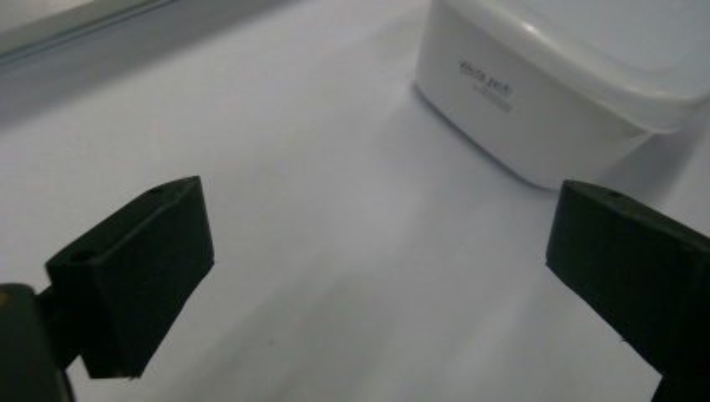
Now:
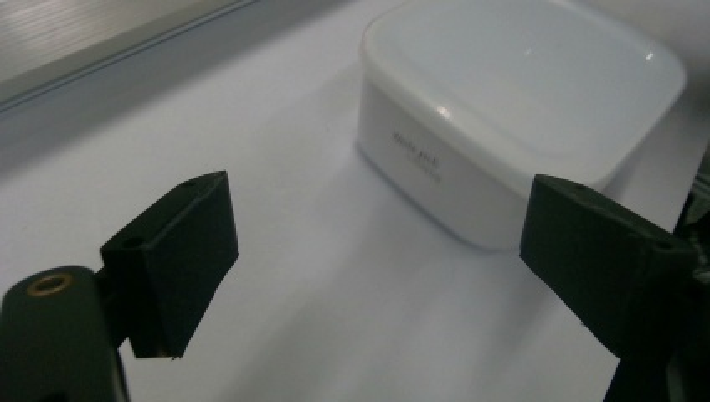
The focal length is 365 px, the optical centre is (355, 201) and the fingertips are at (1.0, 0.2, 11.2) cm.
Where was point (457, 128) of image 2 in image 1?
[543, 42]
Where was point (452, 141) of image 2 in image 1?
[535, 57]
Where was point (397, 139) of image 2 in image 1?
[464, 69]
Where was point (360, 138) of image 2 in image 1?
[419, 77]
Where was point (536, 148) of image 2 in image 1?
[630, 63]
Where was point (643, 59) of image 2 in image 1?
out of view
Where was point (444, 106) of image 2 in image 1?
[529, 22]
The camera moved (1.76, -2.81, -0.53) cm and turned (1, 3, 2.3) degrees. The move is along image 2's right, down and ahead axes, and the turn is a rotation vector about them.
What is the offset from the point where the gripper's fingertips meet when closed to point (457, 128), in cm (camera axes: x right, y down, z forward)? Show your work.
Match in image 1: (543, 42)
Lens distortion: small
Without the rotation = (543, 42) rotated by (-1, -3, -2.3) degrees = (512, 47)
Parallax in y = 47 - 128 = -81 px
Pixels from centre = 47 - 201 = -154 px
Depth = (focal length * move down - pixels from centre * move ahead) / parallax = (365 * (-2.81) - (-154) * (-0.53)) / (-81) = (-1025.65 - 81.62) / (-81) = -1107.27 / (-81) = 13.7 cm
Right of the camera = (x - centre x) * depth / focal length = (457 - 355) * 13.7 / 365 = 3.8 cm
Down from the camera = (y - centre y) * depth / focal length = (128 - 201) * 13.7 / 365 = -2.7 cm
Offset = (right, down, depth) - fingertips = (3.8, -2.7, 13.7) - (1.0, 0.2, 11.2) = (2.8, -2.9, 2.5) cm
Between the fingers? no
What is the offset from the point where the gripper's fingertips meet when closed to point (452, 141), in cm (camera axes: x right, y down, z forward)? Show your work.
Match in image 1: (535, 57)
Lens distortion: small
Without the rotation = (535, 57) rotated by (-1, -3, -2.3) degrees = (505, 61)
Parallax in y = 61 - 141 = -80 px
Pixels from centre = 61 - 201 = -140 px
Depth = (focal length * move down - pixels from centre * move ahead) / parallax = (365 * (-2.81) - (-140) * (-0.53)) / (-80) = (-1025.65 - 74.2) / (-80) = -1099.85 / (-80) = 13.7 cm
Right of the camera = (x - centre x) * depth / focal length = (452 - 355) * 13.7 / 365 = 3.6 cm
Down from the camera = (y - centre y) * depth / focal length = (141 - 201) * 13.7 / 365 = -2.3 cm
Offset = (right, down, depth) - fingertips = (3.6, -2.3, 13.7) - (1.0, 0.2, 11.2) = (2.6, -2.5, 2.5) cm
Between the fingers? no
